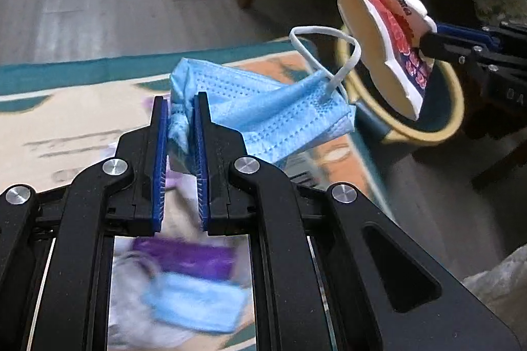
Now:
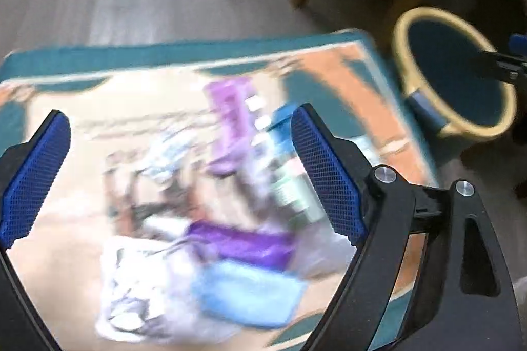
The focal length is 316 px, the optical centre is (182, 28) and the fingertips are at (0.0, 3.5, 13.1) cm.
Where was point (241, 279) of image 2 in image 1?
[186, 289]
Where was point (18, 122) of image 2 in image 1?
out of view
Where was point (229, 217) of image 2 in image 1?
[172, 231]
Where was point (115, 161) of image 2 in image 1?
[61, 178]
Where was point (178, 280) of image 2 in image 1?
[128, 292]
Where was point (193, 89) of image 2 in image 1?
[132, 105]
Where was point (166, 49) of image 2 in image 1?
[107, 64]
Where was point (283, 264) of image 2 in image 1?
[225, 275]
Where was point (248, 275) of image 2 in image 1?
[194, 285]
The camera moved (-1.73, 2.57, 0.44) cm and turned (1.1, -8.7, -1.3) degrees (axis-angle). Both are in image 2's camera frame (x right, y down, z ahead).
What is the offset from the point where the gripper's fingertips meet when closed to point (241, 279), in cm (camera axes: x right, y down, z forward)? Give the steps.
Match in image 1: (186, 289)
Lens distortion: too large to triangulate
Estimated depth ≈ 18.4 cm
Right of the camera ≈ 4.5 cm
Down from the camera ≈ 19.5 cm
From the fingertips = (right, down, depth) - fingertips = (4.5, 19.5, 18.4) - (0.0, 3.5, 13.1) = (4.5, 16.0, 5.3) cm
Between the fingers? no
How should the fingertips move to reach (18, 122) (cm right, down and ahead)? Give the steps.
Match in image 1: out of view, so can't triangulate
Estimated depth ≈ 30.7 cm
Right of the camera ≈ -18.3 cm
Down from the camera ≈ 10.5 cm
From the fingertips = (right, down, depth) - fingertips = (-18.3, 10.5, 30.7) - (0.0, 3.5, 13.1) = (-18.3, 7.0, 17.6) cm
Between the fingers? no
